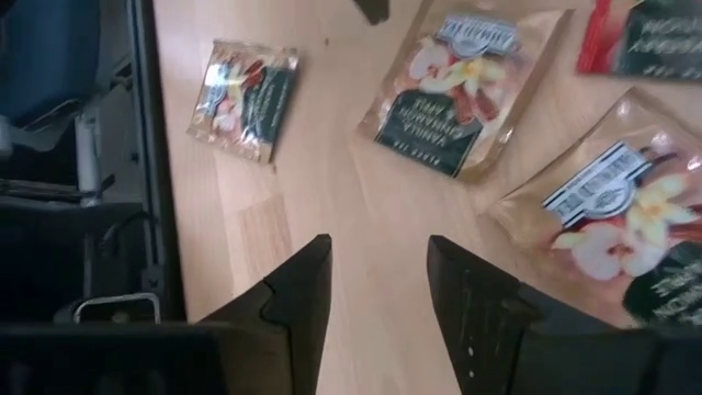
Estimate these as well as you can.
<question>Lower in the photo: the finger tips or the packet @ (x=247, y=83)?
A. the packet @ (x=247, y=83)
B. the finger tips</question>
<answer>B</answer>
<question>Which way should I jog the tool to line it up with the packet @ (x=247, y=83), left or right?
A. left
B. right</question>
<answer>A</answer>
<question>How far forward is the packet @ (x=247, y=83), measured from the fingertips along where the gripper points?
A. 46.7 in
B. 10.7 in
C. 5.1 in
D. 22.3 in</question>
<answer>C</answer>
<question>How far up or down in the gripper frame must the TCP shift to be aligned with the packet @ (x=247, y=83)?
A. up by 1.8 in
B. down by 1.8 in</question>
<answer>A</answer>
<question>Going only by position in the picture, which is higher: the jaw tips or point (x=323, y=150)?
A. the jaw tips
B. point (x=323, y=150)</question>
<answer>B</answer>
